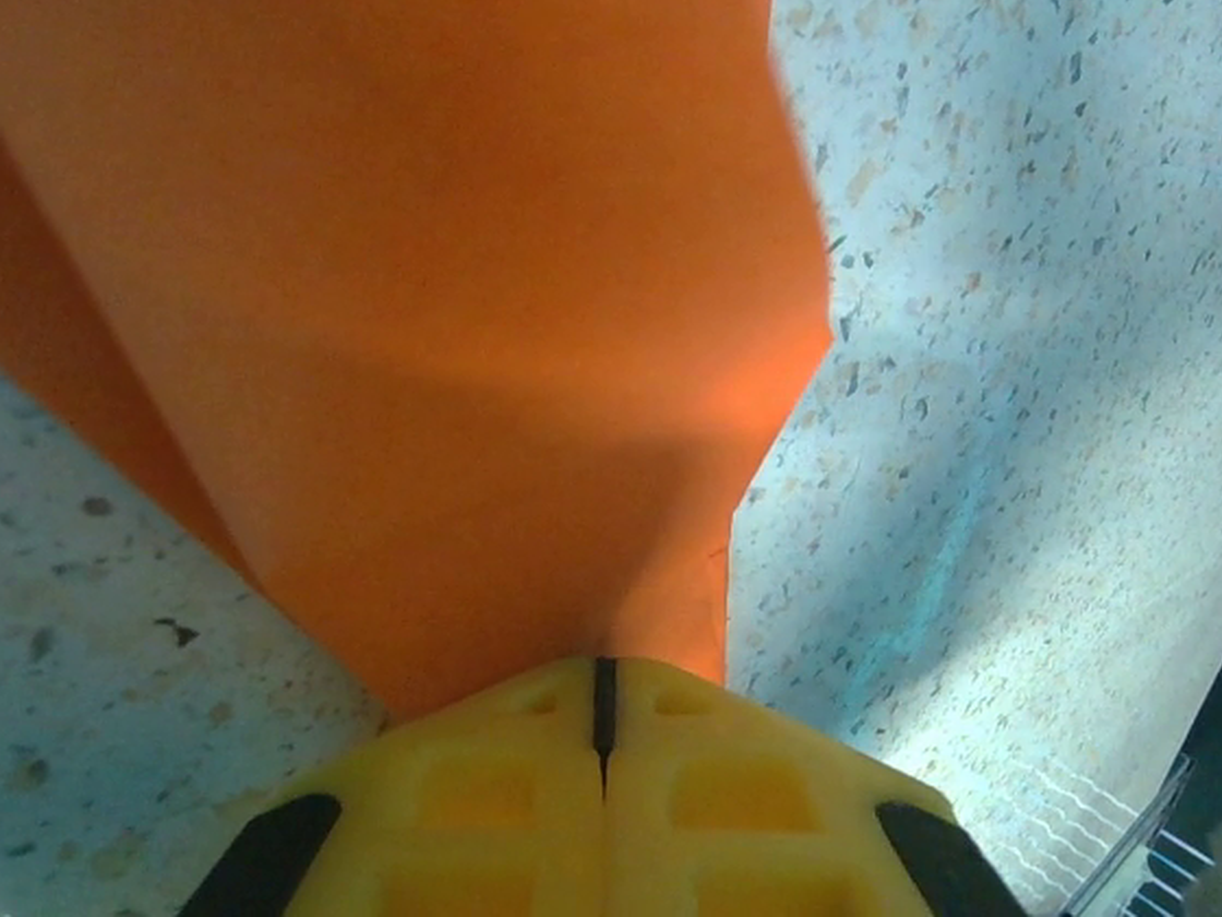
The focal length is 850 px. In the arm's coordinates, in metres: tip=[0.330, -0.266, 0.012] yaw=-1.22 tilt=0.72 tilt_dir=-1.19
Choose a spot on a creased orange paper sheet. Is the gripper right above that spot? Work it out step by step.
Creased orange paper sheet: pixel (372, 195)
Spot straight below the gripper: (587, 688)
Error right in the picture ≈ -0.019 m
Error up in the picture ≈ 0.058 m
Picture right, in the arm's axes = (cos(yaw), sin(yaw)) = (cos(-1.22), sin(-1.22)) = (0.344, -0.939)
Picture up, in the arm's axes = (-sin(yaw), cos(yaw)) = (0.939, 0.344)
Move = error right · picture right + error up · picture up = -0.019 · (0.344, -0.939) + 0.058 · (0.939, 0.344) = (0.048, 0.038) m
Goal = tip + move = (0.330, -0.266) + (0.048, 0.038) = (0.378, -0.228) m
Distance to move = √(0.048² + 0.038²) = 0.061 m
Lined up (within 0.02 m)? 0.061 ≥ 0.02, so no
